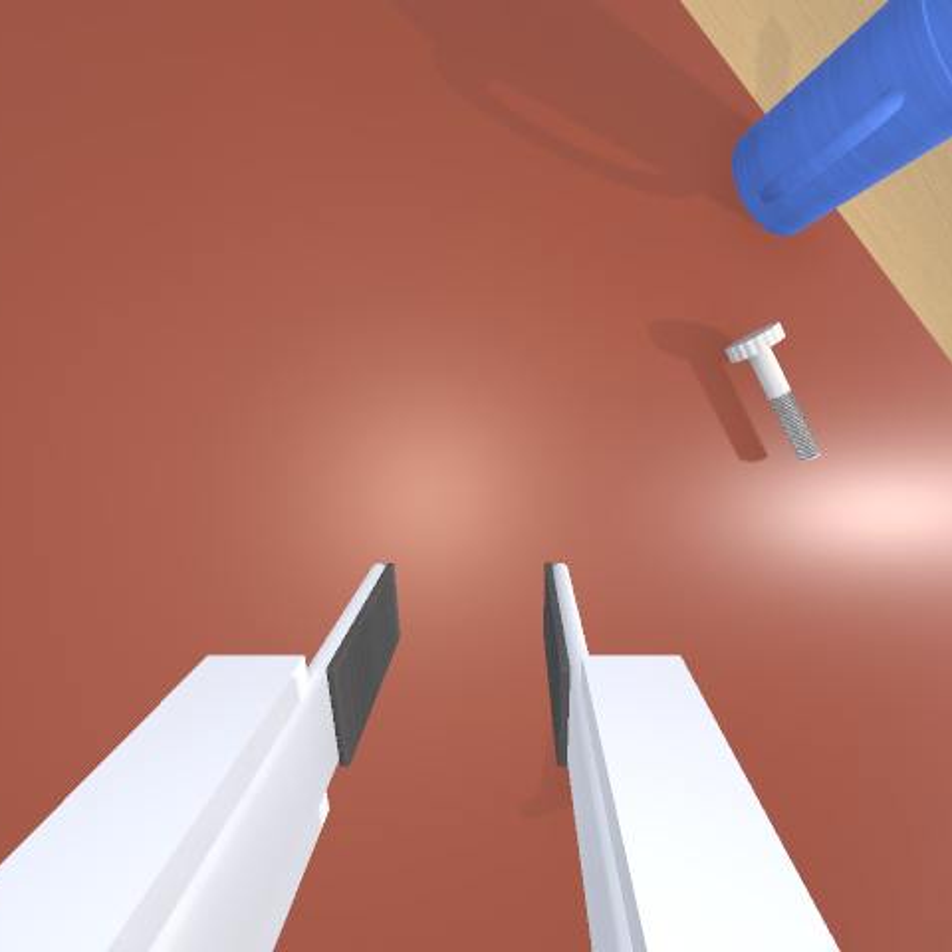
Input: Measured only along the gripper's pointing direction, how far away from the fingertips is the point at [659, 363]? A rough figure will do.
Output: approximately 156 mm
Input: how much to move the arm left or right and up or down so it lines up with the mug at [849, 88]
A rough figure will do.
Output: 175 mm to the right, then 177 mm up
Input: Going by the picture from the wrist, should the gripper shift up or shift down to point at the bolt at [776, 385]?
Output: up
